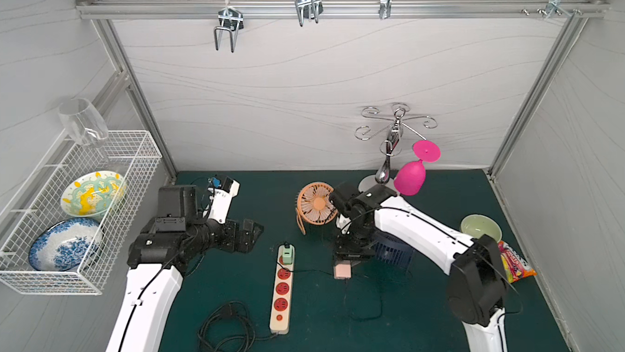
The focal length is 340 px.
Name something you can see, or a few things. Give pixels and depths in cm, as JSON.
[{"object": "black power strip cord", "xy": [238, 335], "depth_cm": 84.0}, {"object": "blue white patterned bowl", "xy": [66, 244], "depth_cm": 64.4}, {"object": "clear glass cup", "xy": [77, 114], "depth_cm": 64.7}, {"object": "yellow green patterned bowl", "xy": [94, 195], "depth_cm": 72.4}, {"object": "white wire basket", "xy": [68, 228], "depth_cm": 64.2}]
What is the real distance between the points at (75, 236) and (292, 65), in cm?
67.6
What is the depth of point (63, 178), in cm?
70.2
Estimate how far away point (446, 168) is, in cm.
124.9
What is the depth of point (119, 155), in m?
0.817
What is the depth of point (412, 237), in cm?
60.3
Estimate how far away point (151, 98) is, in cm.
103.7
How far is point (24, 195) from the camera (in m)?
0.643
